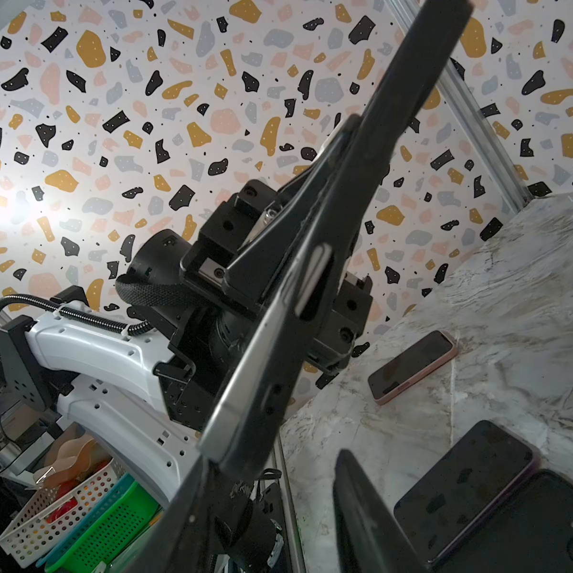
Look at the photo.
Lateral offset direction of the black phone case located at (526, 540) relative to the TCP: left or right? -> right
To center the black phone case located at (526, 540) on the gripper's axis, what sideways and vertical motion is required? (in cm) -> right: 20.9 cm, down: 20.9 cm
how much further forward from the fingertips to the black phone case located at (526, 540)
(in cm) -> about 8.4 cm
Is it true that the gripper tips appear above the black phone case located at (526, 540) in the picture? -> yes
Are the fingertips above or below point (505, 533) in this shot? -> above
